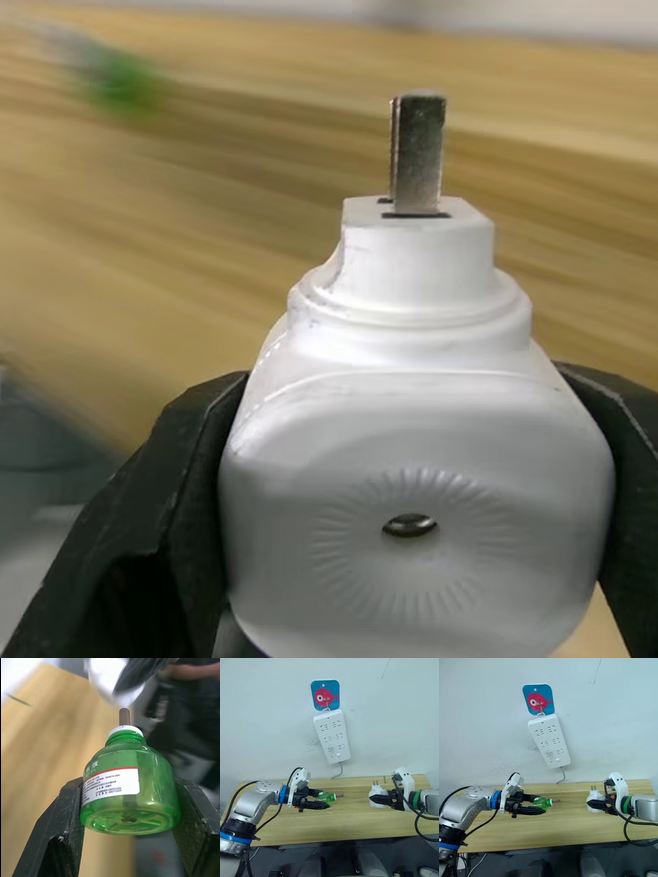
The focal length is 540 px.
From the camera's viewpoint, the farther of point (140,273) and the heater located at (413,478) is point (140,273).
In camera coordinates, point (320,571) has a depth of 0.076 m.
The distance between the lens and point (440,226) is 0.070 m.
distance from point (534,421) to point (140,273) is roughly 0.357 m
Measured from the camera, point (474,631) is 0.080 m away.
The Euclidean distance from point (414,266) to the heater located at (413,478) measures 0.028 m.
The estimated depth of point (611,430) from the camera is 0.076 m.
